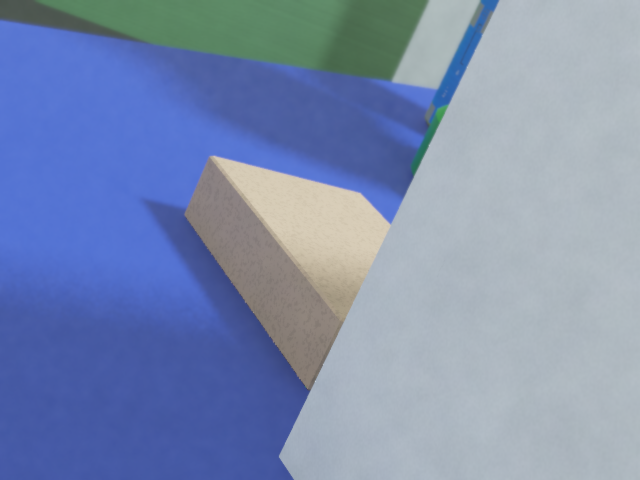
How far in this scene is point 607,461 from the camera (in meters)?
0.243

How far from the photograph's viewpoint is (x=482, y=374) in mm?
274

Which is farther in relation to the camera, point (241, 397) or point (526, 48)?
point (241, 397)

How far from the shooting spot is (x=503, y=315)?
10.70 inches

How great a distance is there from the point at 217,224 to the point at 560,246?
18.3cm

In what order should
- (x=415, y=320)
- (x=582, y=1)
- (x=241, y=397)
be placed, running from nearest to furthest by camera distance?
1. (x=582, y=1)
2. (x=415, y=320)
3. (x=241, y=397)

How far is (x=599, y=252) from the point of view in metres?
0.253

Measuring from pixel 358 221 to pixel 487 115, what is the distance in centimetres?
15.9

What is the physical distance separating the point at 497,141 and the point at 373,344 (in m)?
0.056

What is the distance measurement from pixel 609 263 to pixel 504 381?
0.112ft

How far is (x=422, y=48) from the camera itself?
10.383 ft

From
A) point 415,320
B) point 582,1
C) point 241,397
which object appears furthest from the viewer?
point 241,397

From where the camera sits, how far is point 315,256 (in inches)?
15.55

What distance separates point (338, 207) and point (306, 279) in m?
0.073

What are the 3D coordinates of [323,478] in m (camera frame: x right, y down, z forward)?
(0.001, 0.055, 0.312)

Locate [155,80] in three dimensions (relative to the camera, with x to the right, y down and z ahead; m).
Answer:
(-0.071, -0.069, 0.583)

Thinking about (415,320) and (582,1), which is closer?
(582,1)

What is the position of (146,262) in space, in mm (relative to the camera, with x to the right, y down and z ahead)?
(-52, 7, 401)

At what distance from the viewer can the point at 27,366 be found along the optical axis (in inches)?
12.46

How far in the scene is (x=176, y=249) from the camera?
0.420 meters

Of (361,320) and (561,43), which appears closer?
(561,43)

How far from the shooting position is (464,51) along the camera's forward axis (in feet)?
2.290
